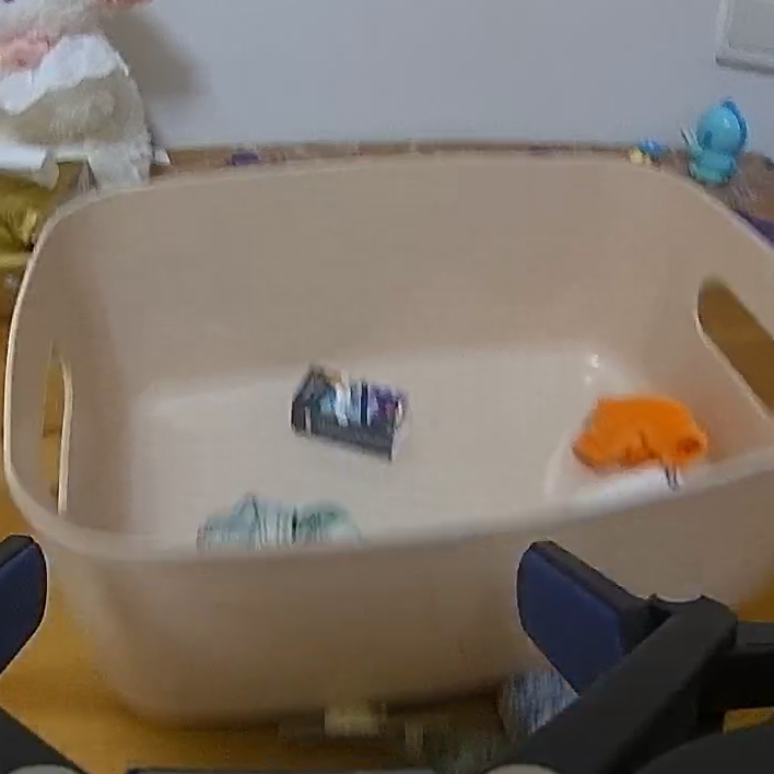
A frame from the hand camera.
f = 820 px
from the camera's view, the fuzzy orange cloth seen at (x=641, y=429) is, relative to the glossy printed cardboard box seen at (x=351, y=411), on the right.
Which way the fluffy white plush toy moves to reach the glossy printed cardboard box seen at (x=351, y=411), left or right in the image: right.
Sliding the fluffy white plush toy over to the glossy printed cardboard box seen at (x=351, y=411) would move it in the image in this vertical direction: down.
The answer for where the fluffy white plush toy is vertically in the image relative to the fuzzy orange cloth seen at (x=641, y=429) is up.
